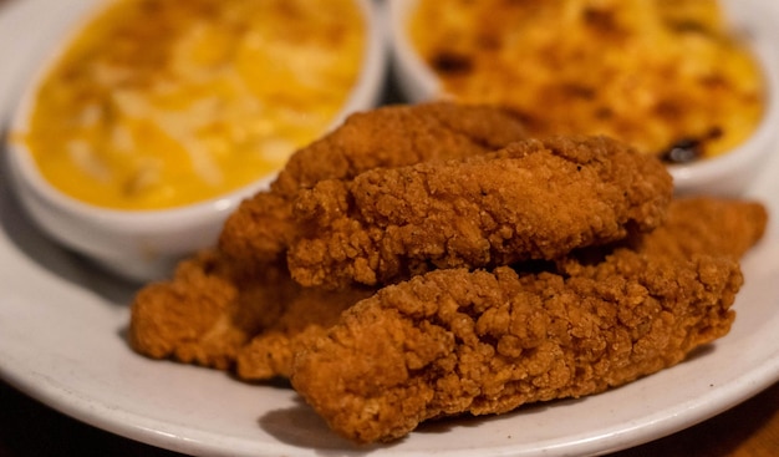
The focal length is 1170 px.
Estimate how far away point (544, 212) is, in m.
0.270
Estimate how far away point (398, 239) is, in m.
0.272
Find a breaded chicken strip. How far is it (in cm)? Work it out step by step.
Position in the image: (667, 238)
Edge pixels: (242, 350), (764, 212)
Apparent size = √((764 - 242)² + (350 - 212)²) = 540 px
True size ≈ 14.0 cm
Depth = focal length × true size / apparent size = 1170 × 14.0 / 540 = 30.3 cm
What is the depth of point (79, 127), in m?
0.378
